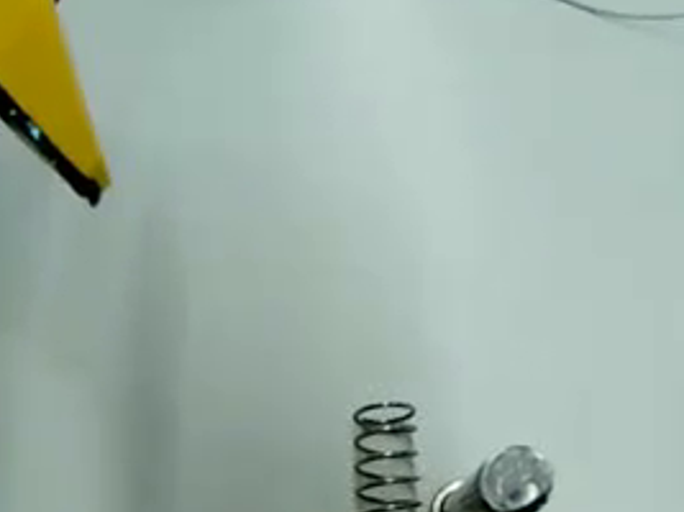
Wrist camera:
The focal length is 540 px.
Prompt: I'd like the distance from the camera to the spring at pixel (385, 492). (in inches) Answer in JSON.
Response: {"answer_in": 4.8}

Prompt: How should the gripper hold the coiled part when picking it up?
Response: Gently by its sides, without crushing the coils.

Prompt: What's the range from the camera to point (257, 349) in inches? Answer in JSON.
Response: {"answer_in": 5.8}

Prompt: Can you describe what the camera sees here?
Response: A coiled metal spring and a shiny, round-ended metal part sit near the bottom of a plain, pale surface. A yellow and black piece, likely part of the gripper, pokes in at the upper left. A thin dark line, perhaps a wire, curves across the top right corner.

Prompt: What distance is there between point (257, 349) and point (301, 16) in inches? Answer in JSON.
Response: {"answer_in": 6.3}

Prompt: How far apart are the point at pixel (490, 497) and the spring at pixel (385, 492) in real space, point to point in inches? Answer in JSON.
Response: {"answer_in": 2.4}

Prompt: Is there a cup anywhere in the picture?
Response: No, there's no cup.

